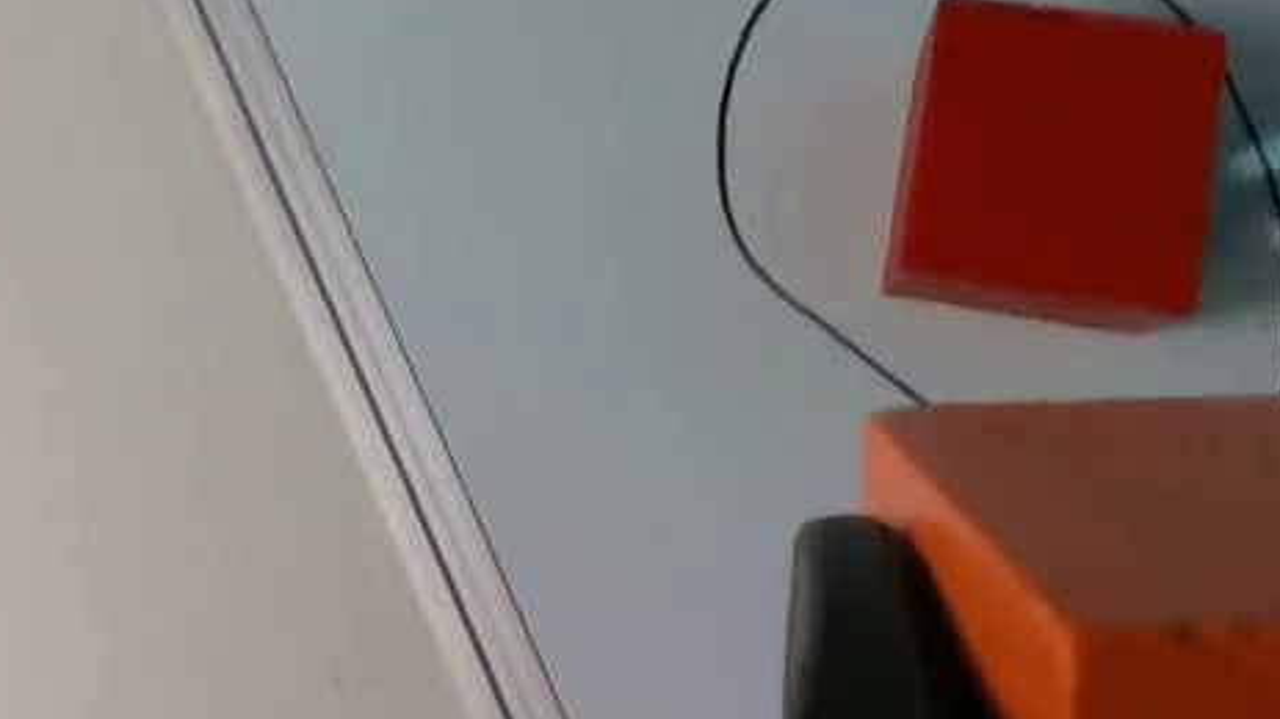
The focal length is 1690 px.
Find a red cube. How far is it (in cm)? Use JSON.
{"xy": [1054, 181], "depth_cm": 29.6}
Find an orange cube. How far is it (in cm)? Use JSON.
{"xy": [1201, 593], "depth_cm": 9.4}
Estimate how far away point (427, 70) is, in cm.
37.0
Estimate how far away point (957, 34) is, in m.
0.304
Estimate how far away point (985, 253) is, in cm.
29.5
